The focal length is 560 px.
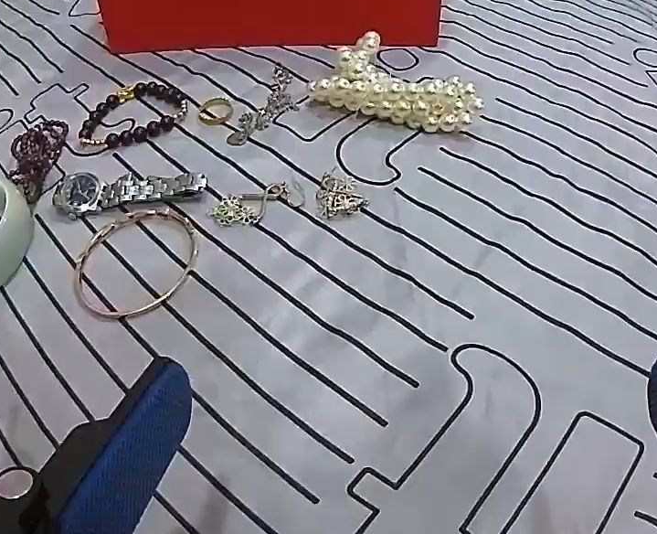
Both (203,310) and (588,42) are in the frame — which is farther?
(588,42)

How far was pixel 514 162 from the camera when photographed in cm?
26.8

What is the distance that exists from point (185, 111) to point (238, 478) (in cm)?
20.3

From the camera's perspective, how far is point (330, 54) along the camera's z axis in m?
0.331

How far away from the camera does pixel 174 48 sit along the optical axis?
0.353m

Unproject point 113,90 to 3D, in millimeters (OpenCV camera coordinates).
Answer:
(-139, -107, 328)

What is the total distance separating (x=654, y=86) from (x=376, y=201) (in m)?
0.202

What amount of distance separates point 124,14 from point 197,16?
5.2cm

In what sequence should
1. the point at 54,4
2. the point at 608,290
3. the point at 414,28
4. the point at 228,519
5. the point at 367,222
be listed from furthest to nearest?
the point at 54,4, the point at 414,28, the point at 367,222, the point at 608,290, the point at 228,519

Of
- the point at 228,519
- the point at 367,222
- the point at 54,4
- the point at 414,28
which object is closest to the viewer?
the point at 228,519

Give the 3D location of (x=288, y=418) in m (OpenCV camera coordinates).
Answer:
(-0.015, 0.054, 0.198)

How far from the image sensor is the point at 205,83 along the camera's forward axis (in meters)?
0.323

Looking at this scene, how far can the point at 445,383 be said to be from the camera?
7.92 inches

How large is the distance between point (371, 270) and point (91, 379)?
0.125 meters

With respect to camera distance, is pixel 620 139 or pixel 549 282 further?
pixel 620 139

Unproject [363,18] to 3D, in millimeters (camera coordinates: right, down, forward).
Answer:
(18, -152, 326)

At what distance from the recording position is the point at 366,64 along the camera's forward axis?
292 millimetres

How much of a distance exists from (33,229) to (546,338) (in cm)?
24.6

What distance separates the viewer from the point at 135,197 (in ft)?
0.877

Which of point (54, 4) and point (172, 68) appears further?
point (54, 4)

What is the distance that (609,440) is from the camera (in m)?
0.179

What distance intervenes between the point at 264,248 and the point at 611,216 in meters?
0.161

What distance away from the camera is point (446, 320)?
0.713ft
